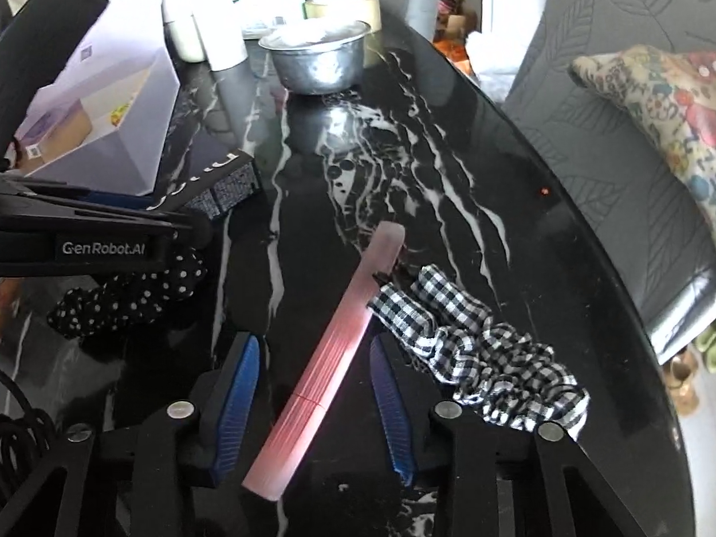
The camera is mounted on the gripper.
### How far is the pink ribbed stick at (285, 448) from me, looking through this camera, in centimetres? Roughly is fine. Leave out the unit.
11

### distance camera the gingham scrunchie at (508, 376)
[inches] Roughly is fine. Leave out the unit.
4

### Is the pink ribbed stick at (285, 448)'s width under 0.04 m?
yes

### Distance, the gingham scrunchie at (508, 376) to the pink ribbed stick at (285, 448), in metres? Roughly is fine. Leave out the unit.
0.08

